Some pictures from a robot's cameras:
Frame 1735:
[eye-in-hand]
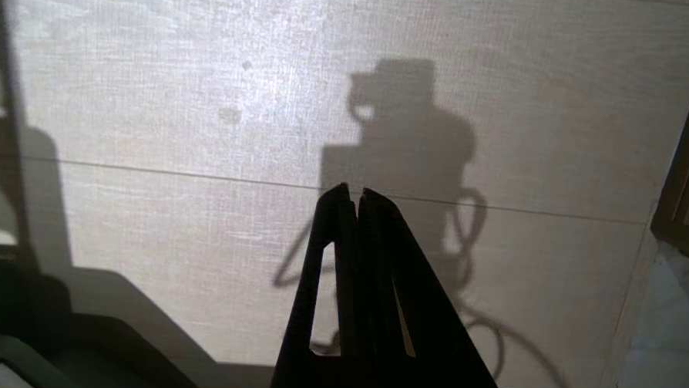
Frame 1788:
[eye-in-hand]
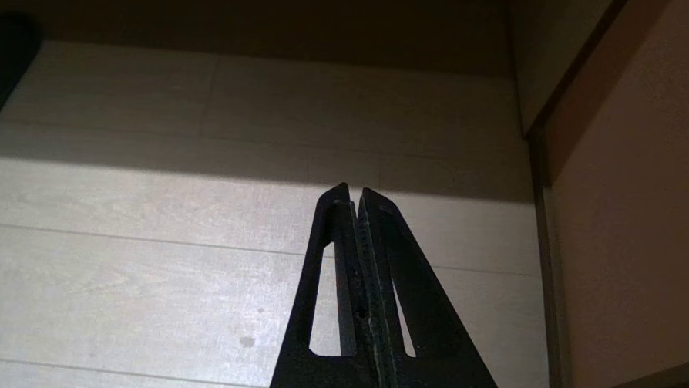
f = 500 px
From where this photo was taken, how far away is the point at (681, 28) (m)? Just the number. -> 0.531
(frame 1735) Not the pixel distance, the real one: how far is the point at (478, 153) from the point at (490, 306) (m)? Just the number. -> 0.159
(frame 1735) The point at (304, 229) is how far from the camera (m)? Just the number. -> 0.491
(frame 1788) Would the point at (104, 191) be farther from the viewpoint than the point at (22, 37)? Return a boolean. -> False
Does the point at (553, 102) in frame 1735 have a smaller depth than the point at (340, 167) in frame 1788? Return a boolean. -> True
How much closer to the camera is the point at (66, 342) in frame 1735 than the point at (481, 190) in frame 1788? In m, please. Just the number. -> 0.326
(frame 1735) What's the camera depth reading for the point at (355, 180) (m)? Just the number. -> 0.481
